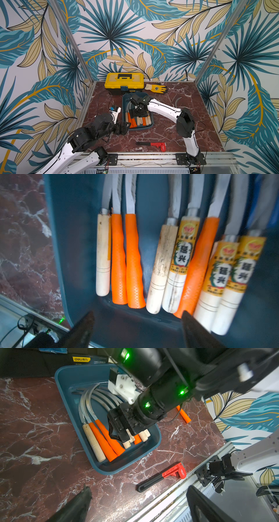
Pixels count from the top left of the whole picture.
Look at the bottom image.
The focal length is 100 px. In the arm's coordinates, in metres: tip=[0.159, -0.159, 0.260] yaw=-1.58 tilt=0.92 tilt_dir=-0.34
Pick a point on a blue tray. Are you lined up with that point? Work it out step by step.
Blue tray: pixel (84, 378)
Where the gripper would land, going straight down: (107, 481)
Offset right in the picture ≈ -0.126 m
Offset up in the picture ≈ 0.333 m
Picture right, in the arm's axes = (cos(yaw), sin(yaw)) = (cos(-1.58), sin(-1.58)) = (-0.009, -1.000)
Picture up, in the arm's axes = (-sin(yaw), cos(yaw)) = (1.000, -0.009)
Move = offset right × picture right + offset up × picture up = -0.126 × (-0.009, -1.000) + 0.333 × (1.000, -0.009) = (0.334, 0.123) m
New position = tip + move = (0.159, -0.159) + (0.334, 0.123) = (0.493, -0.036) m
Length of the move = √(0.334² + 0.123²) = 0.356 m
Lined up (within 0.02 m)? 0.356 ≥ 0.02, so no
